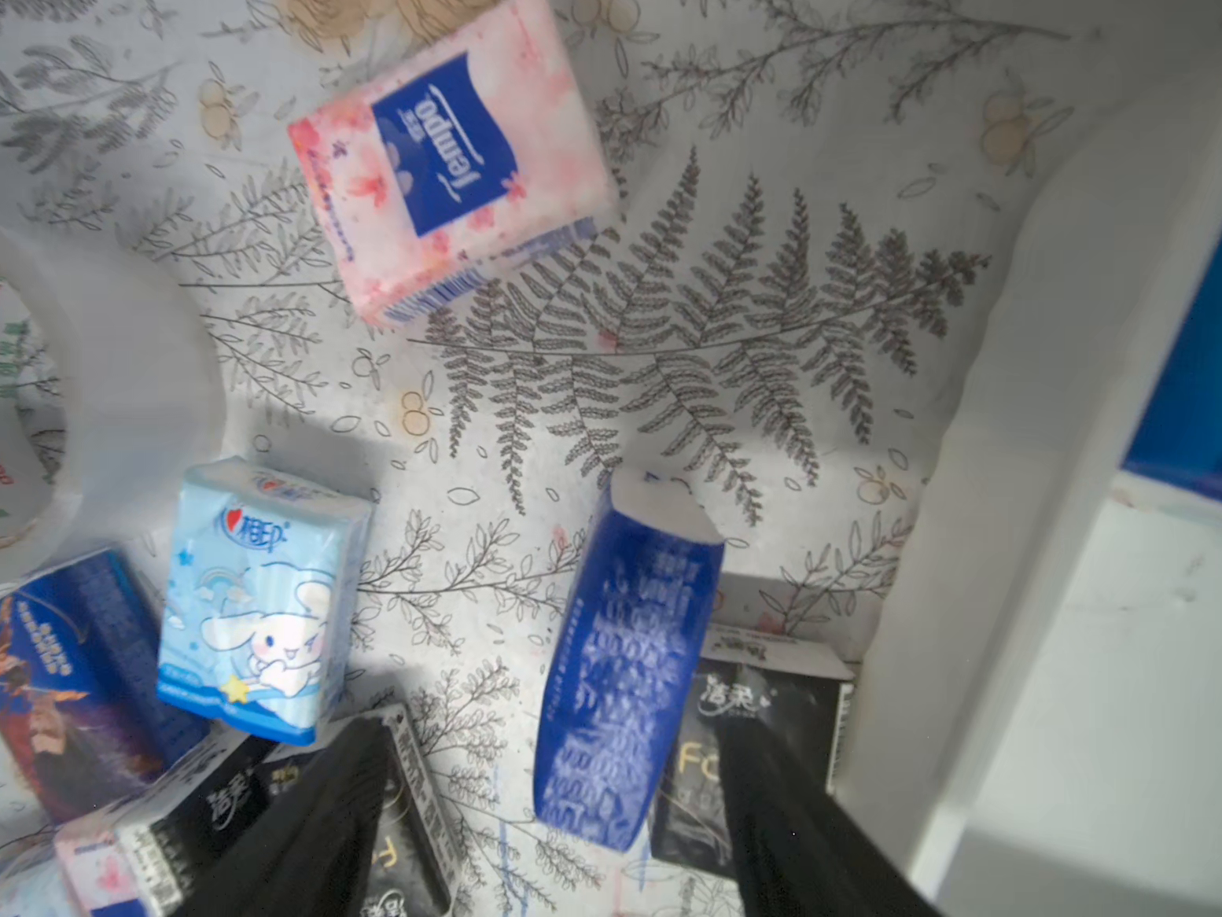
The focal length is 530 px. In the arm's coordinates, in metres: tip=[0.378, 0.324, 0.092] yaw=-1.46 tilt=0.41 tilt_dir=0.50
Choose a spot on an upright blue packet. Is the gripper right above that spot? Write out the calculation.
Upright blue packet: at (623, 668)
Where the gripper would land: (573, 678)
Gap right in the image ≈ 0.011 m
Gap up in the image ≈ 0.003 m
Image right, in the arm's axes = (cos(yaw), sin(yaw)) = (cos(-1.46), sin(-1.46)) = (0.111, -0.994)
Image up, in the arm's axes = (-sin(yaw), cos(yaw)) = (0.994, 0.111)
Move = gap right · image right + gap up · image up = 0.011 · (0.111, -0.994) + 0.003 · (0.994, 0.111) = (0.004, -0.011) m
Target = tip + move = (0.378, 0.324) + (0.004, -0.011) = (0.382, 0.313) m
Length of the move = √(0.004² + (-0.011)²) = 0.012 m
Lined up (within 0.02 m)? 0.012 < 0.02, so yes
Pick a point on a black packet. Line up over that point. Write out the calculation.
Black packet: at (778, 701)
Where the gripper would land: (573, 678)
Gap right in the image ≈ 0.051 m
Gap up in the image ≈ -0.017 m
Image right, in the arm's axes = (cos(yaw), sin(yaw)) = (cos(-1.46), sin(-1.46)) = (0.111, -0.994)
Image up, in the arm's axes = (-sin(yaw), cos(yaw)) = (0.994, 0.111)
Move = gap right · image right + gap up · image up = 0.051 · (0.111, -0.994) + (-0.017) · (0.994, 0.111) = (-0.011, -0.053) m
Target = tip + move = (0.378, 0.324) + (-0.011, -0.053) = (0.367, 0.271) m
Length of the move = √((-0.011)² + (-0.053)²) = 0.054 m
Lined up before the move (within 0.02 m)? 0.054 ≥ 0.02, so no
